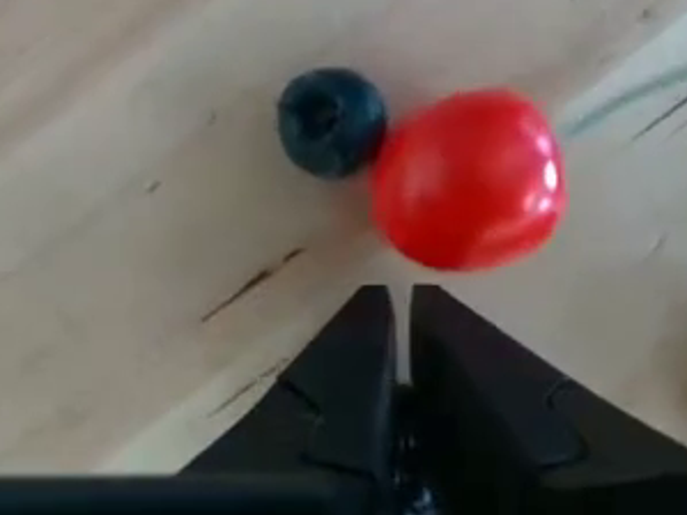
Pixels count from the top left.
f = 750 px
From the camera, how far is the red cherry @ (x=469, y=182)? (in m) 0.094
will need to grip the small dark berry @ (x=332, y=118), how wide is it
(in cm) 1.5
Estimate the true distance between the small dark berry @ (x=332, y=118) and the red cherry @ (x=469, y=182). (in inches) 0.8
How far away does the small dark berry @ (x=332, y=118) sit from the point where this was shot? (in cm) 10.1
